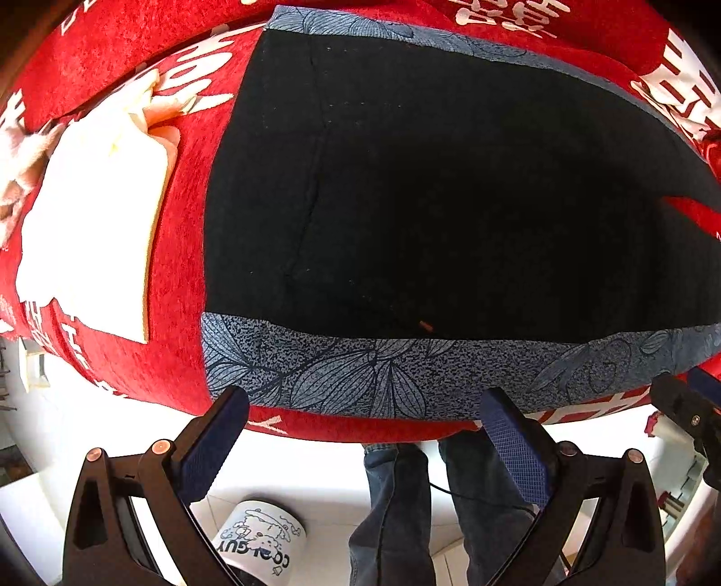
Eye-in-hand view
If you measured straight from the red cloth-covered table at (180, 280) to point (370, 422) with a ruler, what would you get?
approx. 15.2 centimeters
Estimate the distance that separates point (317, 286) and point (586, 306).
approx. 16.5 centimeters
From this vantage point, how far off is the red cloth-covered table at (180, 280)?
approx. 15.4 centimeters
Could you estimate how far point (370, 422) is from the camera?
approx. 16.1 centimeters
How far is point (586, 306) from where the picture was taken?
approx. 13.3 centimeters
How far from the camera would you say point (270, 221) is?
approx. 14.6 centimeters
